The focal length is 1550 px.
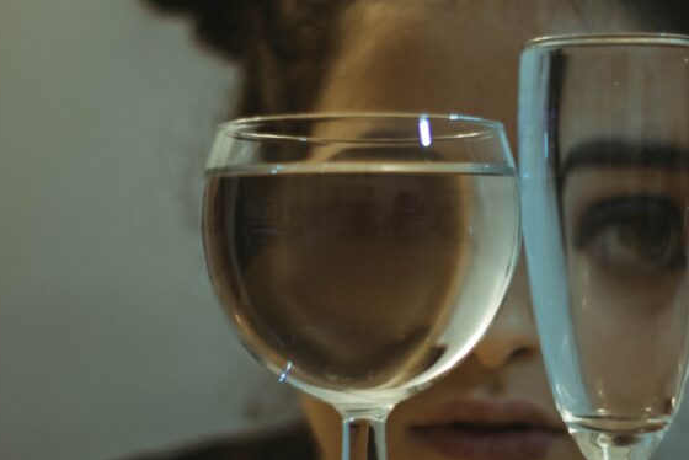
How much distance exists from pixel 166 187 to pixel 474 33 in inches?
9.6

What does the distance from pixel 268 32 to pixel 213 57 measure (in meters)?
0.04

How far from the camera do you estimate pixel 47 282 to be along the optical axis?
3.65 ft

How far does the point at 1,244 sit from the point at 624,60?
619 mm

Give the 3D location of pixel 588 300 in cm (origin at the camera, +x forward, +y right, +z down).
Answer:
(61, 10, 3)

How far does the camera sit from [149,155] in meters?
1.11

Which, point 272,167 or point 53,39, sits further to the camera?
point 53,39

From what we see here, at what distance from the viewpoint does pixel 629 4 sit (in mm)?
1089

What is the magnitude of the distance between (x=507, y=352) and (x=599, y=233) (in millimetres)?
418

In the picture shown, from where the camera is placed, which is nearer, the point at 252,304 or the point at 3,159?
the point at 252,304

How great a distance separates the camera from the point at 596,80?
2.00 ft

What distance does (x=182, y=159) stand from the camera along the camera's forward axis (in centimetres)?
111

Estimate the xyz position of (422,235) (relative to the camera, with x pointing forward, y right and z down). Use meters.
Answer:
(0.60, 0.03, 0.00)

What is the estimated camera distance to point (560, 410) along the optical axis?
2.05 ft

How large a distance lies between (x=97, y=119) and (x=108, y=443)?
0.75ft

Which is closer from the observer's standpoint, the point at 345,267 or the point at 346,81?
the point at 345,267

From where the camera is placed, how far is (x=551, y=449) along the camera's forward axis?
106 centimetres

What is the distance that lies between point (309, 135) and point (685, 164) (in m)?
0.15

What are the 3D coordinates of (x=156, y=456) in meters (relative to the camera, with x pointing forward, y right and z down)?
(1.11, -0.13, 0.16)

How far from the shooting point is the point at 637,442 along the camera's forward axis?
0.62m

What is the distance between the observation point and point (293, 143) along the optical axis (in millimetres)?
618
